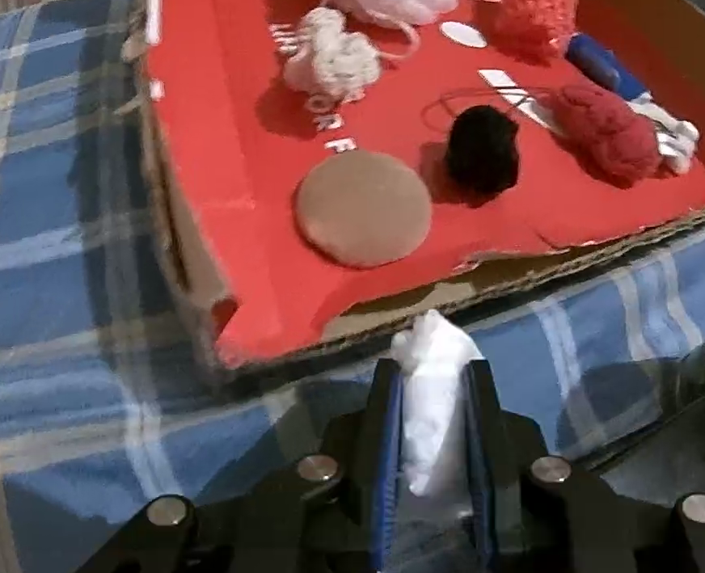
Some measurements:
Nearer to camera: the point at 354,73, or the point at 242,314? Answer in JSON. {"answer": "point at 242,314"}
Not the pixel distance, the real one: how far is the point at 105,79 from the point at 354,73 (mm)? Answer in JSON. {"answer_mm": 136}
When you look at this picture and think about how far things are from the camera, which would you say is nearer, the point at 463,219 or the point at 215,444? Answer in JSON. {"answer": "point at 215,444"}
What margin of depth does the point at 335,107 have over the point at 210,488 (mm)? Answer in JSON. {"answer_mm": 89}
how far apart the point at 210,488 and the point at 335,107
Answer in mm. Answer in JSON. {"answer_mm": 176}
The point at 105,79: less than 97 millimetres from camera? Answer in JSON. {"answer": false}
